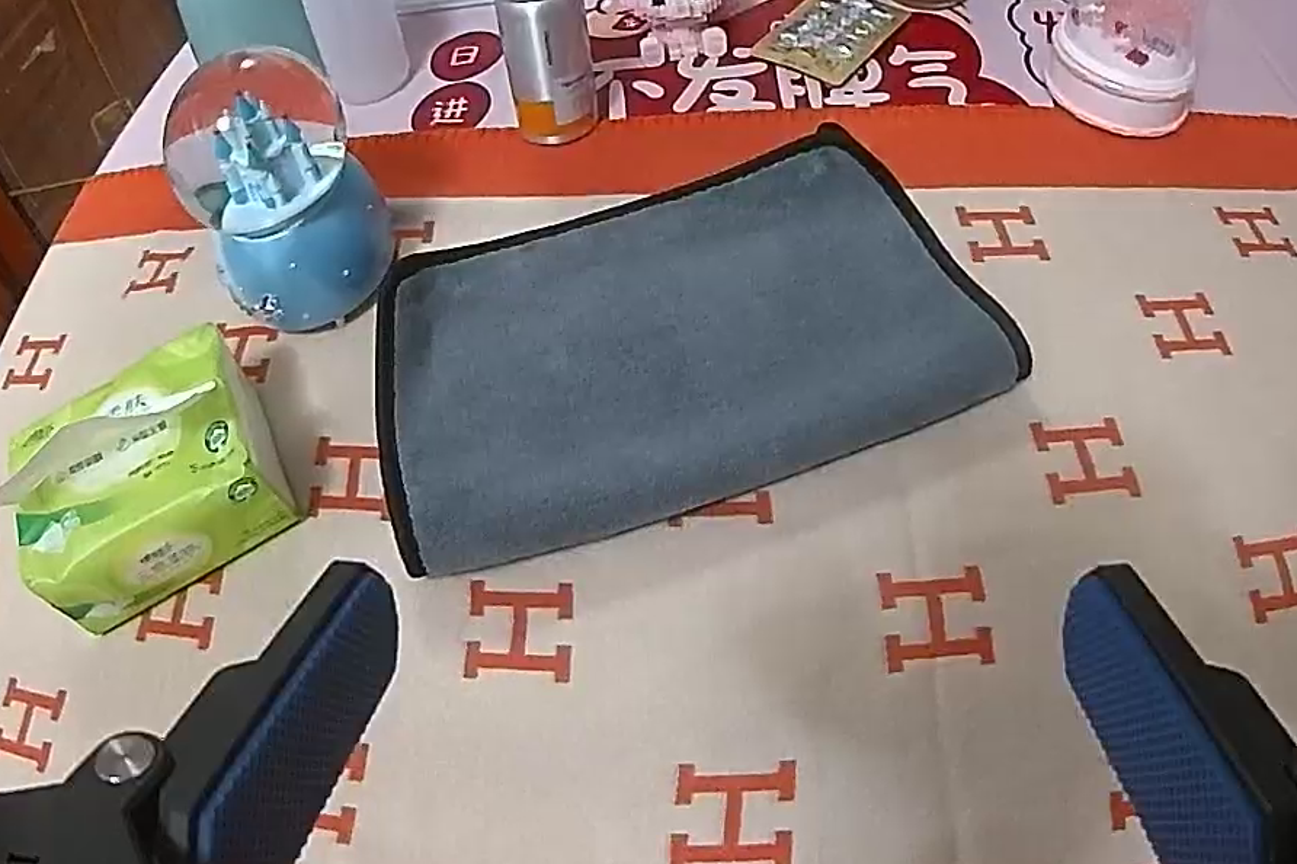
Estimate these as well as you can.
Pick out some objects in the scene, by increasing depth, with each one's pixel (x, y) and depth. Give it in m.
- blue snow globe: [255, 144]; 0.393 m
- glass dome: [253, 138]; 0.393 m
- gray towel: [782, 313]; 0.434 m

